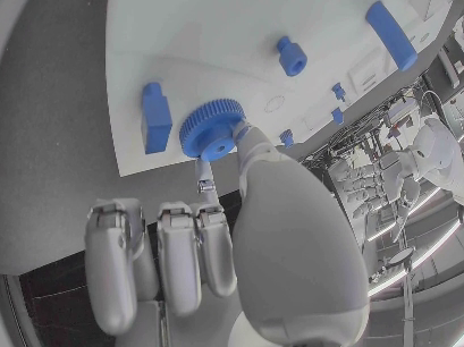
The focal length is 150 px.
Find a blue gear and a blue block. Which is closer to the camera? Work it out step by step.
Blue gear: pixel (207, 134), depth ≈ 12.5 cm
Blue block: pixel (155, 112), depth ≈ 6.6 cm
Comparison: 6.6 < 12.5
Answer: blue block
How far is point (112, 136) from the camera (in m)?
0.08
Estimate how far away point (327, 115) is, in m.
0.27
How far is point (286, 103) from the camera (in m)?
0.16
